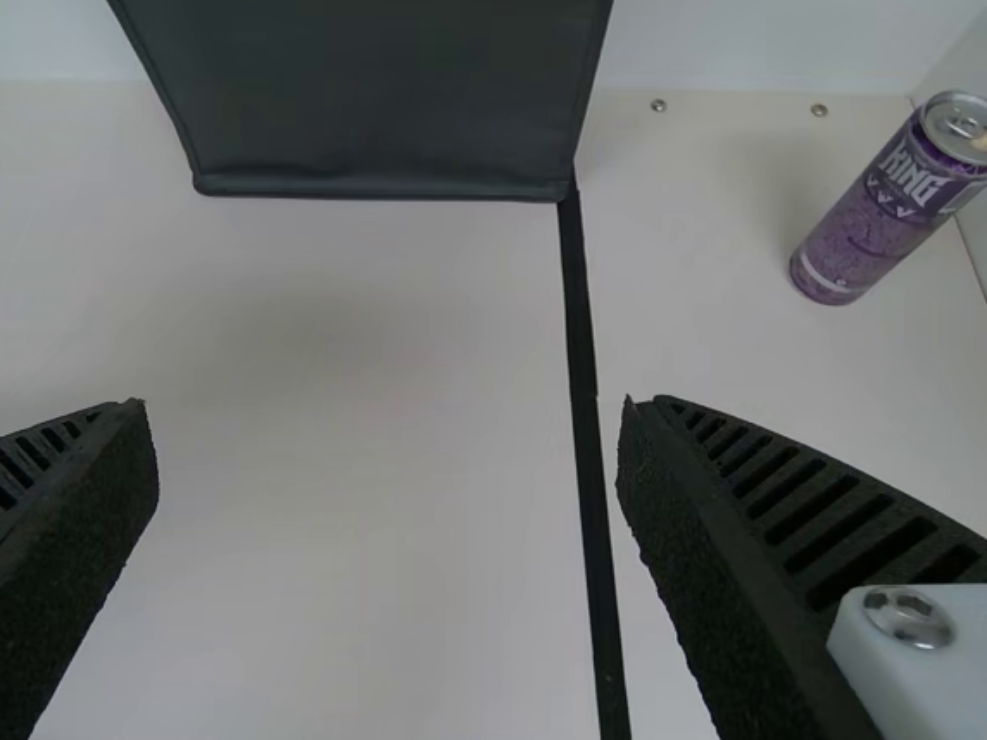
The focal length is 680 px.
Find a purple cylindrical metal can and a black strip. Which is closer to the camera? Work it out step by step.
Purple cylindrical metal can: pixel (927, 171), depth ≈ 37.7 cm
Black strip: pixel (575, 271), depth ≈ 51.1 cm
Depths: 37.7 < 51.1
Closer to the camera: purple cylindrical metal can
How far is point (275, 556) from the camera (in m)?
0.42
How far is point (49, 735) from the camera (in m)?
0.38
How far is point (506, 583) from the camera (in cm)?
41.6
